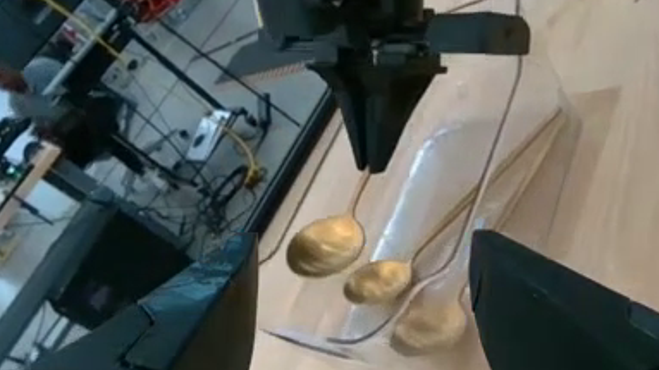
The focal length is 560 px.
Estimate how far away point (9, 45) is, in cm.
256.4
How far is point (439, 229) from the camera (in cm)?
43.2
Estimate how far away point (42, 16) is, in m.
2.611
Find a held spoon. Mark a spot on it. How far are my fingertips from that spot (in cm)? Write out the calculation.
Where the fingertips would meet: pixel (355, 261), depth ≈ 11.0 cm
Held spoon: pixel (326, 246), depth ≈ 33.3 cm
Forward = object depth − fingertip depth = 33.3 − 11.0 = 22.3 cm
Right of the fingertips ≈ 0.3 cm
Down from the fingertips ≈ 3.0 cm
Total distance = √(forward² + right² + down²) = √(22.3² + 0.3² + 3.0²) = 22.5 cm
